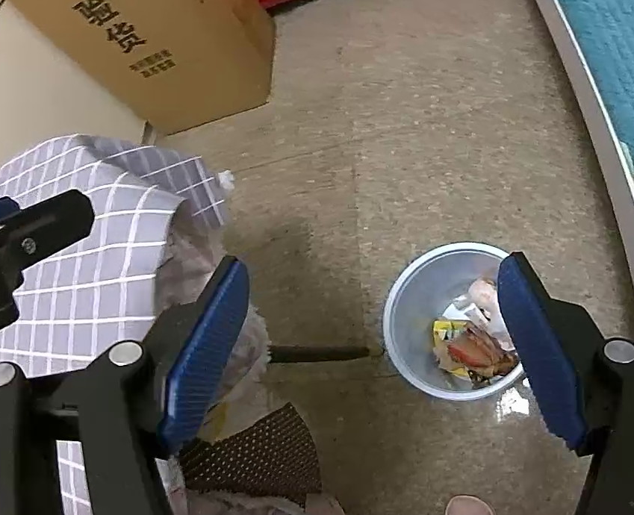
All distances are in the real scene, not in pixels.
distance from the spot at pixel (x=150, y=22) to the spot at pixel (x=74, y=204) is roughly 1102 mm
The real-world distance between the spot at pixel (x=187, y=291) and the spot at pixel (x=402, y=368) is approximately 393 mm.
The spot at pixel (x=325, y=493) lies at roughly 929 mm from the camera.
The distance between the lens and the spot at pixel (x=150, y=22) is 1028 mm.
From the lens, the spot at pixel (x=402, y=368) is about 688 mm away.
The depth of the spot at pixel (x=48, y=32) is 1016 mm.
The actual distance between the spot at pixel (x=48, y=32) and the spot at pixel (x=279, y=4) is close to 825 mm.
